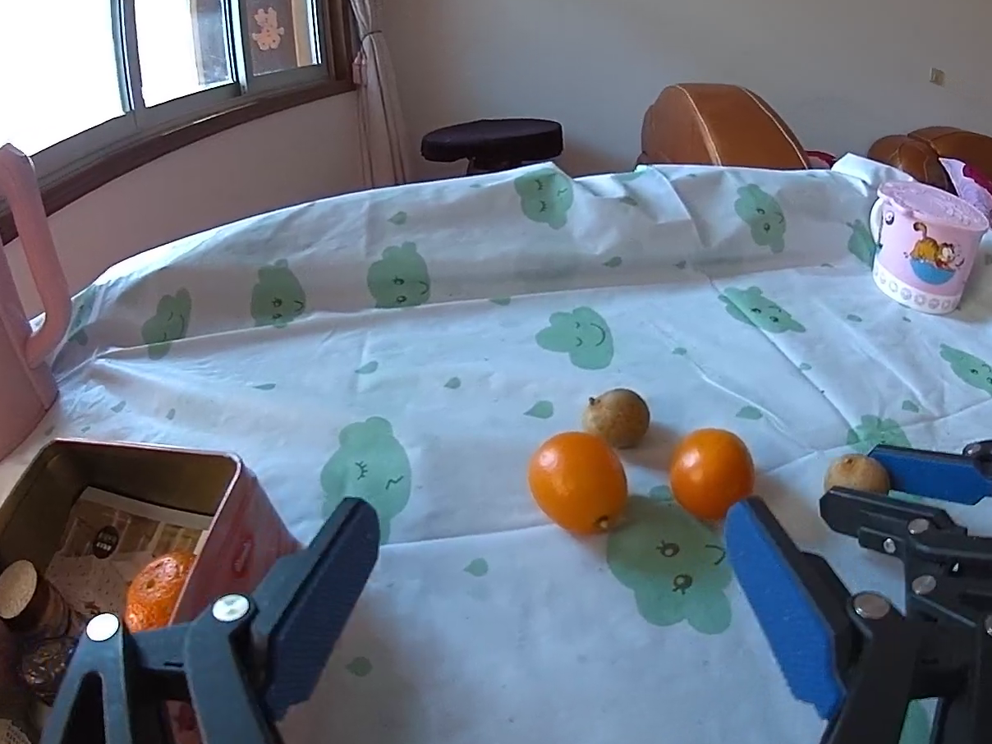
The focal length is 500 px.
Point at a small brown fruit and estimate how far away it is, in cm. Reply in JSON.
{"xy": [617, 416], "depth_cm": 21.0}
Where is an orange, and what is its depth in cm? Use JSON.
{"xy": [576, 475], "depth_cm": 17.3}
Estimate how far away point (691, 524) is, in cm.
18.3
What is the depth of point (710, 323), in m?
0.302
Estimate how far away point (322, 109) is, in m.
1.694
